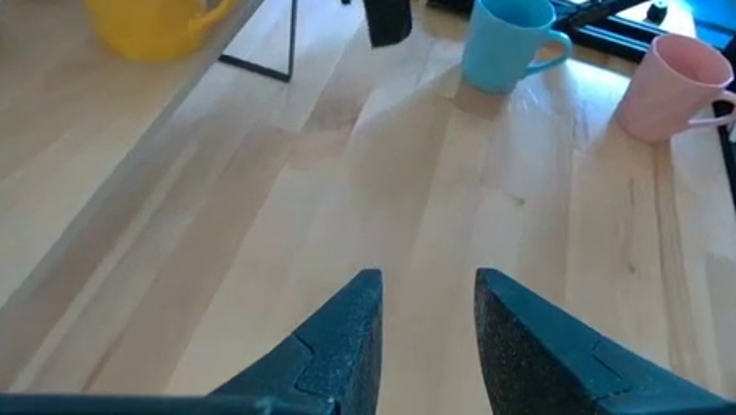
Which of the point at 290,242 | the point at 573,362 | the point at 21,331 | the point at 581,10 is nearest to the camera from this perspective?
the point at 573,362

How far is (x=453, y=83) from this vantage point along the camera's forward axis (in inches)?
24.58

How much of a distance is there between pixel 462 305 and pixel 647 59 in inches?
14.26

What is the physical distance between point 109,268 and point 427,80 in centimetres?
39.4

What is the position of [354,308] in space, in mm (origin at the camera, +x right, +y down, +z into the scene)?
(-2, 16, 85)

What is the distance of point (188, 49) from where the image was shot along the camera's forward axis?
0.36 metres

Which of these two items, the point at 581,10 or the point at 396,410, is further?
the point at 581,10

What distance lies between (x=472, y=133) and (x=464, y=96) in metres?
0.06

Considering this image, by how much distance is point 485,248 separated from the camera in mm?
487

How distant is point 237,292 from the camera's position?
1.397 feet

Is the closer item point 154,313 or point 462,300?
point 154,313

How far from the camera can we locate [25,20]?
356 millimetres

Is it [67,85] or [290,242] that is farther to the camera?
[290,242]

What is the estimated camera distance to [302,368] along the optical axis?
65mm

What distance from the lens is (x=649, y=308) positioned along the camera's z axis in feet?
1.56

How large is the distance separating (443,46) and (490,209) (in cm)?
25.9

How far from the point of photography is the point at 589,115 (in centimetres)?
62.8

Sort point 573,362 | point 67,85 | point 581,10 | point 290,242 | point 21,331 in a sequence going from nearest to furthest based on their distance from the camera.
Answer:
point 573,362 → point 67,85 → point 21,331 → point 290,242 → point 581,10

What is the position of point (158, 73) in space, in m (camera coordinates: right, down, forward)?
(-0.139, -0.089, 0.346)

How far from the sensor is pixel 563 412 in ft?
0.21

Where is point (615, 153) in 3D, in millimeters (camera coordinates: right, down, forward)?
(284, -63, 595)

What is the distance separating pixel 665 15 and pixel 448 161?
490 mm

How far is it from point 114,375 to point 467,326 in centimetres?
27.1
